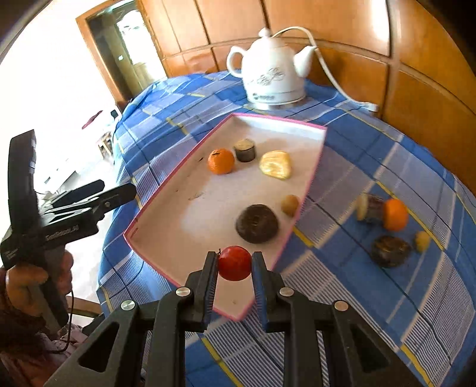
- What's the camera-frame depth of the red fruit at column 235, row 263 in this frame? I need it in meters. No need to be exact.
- 0.12 m
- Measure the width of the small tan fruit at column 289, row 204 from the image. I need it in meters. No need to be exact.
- 0.02 m
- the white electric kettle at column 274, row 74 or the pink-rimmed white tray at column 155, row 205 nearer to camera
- the pink-rimmed white tray
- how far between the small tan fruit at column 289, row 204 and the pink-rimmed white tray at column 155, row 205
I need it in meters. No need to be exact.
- 0.19 m
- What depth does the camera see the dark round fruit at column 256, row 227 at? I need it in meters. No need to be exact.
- 0.19 m
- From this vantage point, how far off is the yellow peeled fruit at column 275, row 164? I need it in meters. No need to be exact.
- 0.24 m
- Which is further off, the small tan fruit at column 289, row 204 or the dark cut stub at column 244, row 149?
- the dark cut stub
